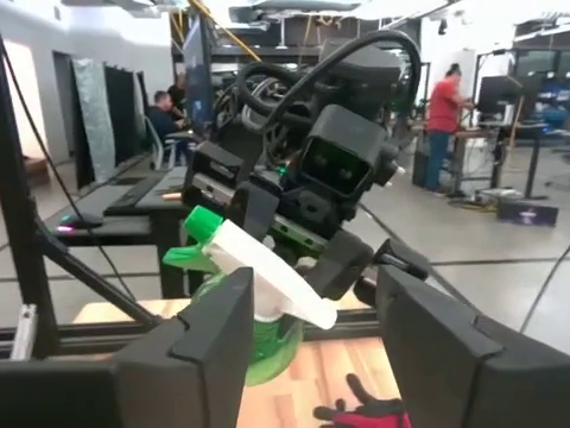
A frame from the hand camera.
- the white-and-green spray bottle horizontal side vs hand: left
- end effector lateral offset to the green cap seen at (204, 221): left: 0.05 m
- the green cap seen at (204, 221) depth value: 0.18 m
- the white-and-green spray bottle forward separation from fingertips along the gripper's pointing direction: 0.07 m
